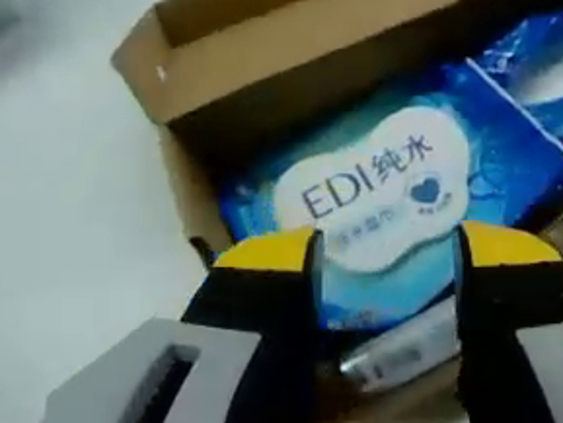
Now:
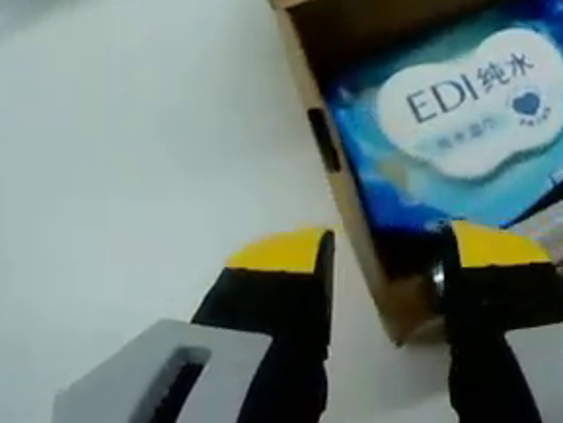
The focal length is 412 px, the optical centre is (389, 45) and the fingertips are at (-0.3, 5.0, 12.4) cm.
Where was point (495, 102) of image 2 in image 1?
[392, 192]
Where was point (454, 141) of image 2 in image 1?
[352, 236]
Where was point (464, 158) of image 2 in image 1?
[362, 253]
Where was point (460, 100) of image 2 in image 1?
[356, 193]
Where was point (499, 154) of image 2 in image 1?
[398, 247]
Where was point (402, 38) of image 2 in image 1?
[296, 126]
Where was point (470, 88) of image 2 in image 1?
[365, 179]
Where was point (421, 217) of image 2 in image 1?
[324, 315]
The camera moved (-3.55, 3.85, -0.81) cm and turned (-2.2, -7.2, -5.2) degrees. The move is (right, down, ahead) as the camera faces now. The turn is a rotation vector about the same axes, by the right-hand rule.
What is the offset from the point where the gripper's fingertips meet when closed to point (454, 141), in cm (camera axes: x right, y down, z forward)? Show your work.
Match in image 1: (352, 236)
Lens distortion: too large to triangulate
Depth by eye ~ 20.2 cm
Right of the camera = (x - centre x) * depth / focal length = (454 - 389) * 20.2 / 412 = 3.2 cm
Down from the camera = (y - centre y) * depth / focal length = (141 - 45) * 20.2 / 412 = 4.7 cm
From the fingertips = (right, down, depth) - fingertips = (3.2, 4.7, 20.2) - (-0.3, 5.0, 12.4) = (3.5, -0.3, 7.8) cm
Would closing now pinch that exact spot? no
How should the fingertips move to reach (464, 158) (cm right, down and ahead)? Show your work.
Match in image 1: (362, 253)
Lens distortion: too large to triangulate
Depth by eye ~ 19.7 cm
Right of the camera ~ 3.7 cm
Down from the camera ~ 5.6 cm
From the fingertips = (right, down, depth) - fingertips = (3.7, 5.6, 19.7) - (-0.3, 5.0, 12.4) = (4.0, 0.6, 7.3) cm
Would closing now pinch that exact spot? no
